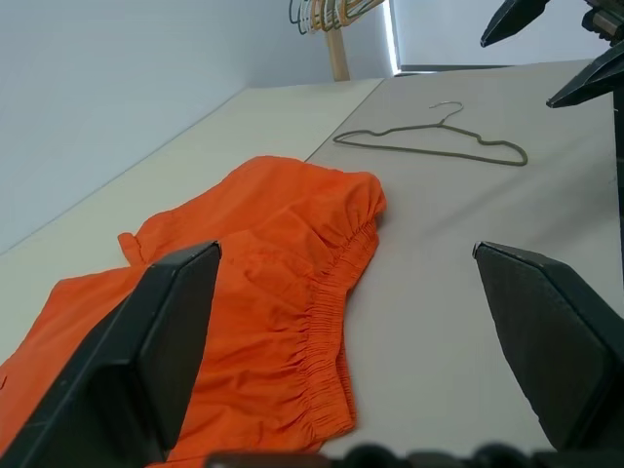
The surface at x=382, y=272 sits 34.7 centimeters from the camera.
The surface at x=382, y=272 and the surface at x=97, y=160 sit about 58.5 centimeters from each other.
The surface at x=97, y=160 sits 68.8 centimeters from the camera.
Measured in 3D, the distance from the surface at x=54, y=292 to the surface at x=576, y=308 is 46.6 centimeters.
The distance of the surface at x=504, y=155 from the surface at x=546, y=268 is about 43.6 centimeters.
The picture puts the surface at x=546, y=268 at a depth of 7.7 centimeters.
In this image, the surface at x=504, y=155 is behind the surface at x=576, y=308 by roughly 39.2 centimeters.
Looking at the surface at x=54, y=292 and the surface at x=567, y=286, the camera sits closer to the surface at x=567, y=286.
